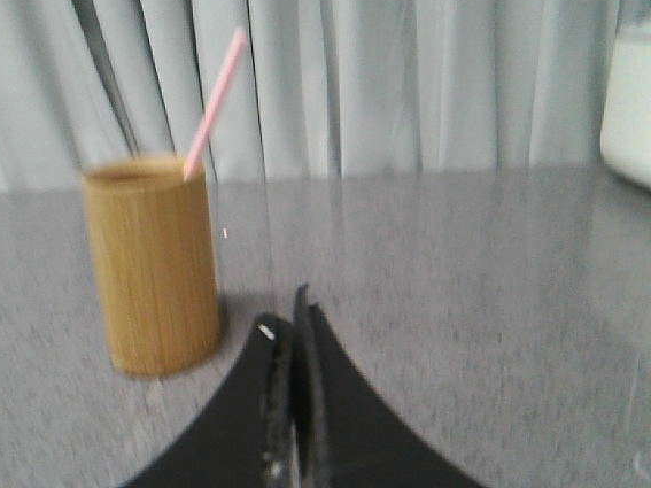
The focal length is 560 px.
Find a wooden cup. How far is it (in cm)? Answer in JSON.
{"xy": [147, 217], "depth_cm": 34.9}
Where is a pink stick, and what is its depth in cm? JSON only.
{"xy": [226, 75], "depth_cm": 37.7}
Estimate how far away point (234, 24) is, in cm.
73.7
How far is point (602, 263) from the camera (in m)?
0.489
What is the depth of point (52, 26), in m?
0.744
